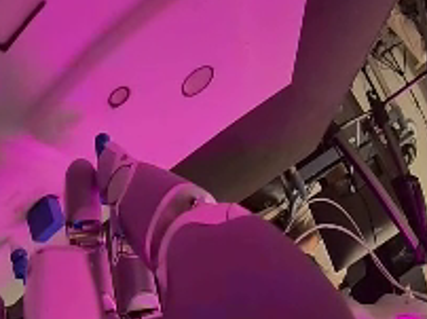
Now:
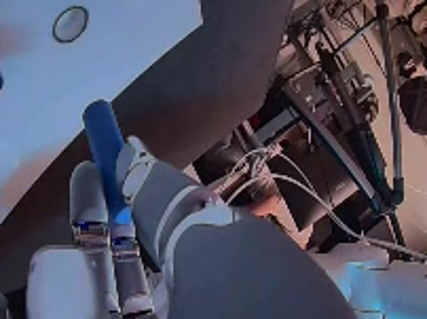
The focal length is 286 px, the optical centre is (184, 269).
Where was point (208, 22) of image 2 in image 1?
[295, 81]
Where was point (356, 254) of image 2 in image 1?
[401, 307]
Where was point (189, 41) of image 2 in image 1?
[275, 97]
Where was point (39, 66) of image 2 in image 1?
[160, 113]
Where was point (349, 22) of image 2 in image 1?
[390, 62]
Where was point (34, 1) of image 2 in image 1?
[176, 56]
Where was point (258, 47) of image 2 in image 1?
[325, 102]
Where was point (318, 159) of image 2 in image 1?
[362, 202]
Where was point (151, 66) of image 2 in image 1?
[240, 118]
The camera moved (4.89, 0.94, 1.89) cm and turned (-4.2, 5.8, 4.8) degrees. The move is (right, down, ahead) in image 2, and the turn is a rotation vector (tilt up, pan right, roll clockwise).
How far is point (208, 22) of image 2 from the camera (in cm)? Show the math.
In image 1: (295, 81)
Lens distortion: too large to triangulate
Estimated depth ≈ 22.8 cm
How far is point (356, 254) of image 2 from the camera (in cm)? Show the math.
In image 1: (401, 307)
Lens distortion: too large to triangulate
Estimated depth ≈ 41.1 cm
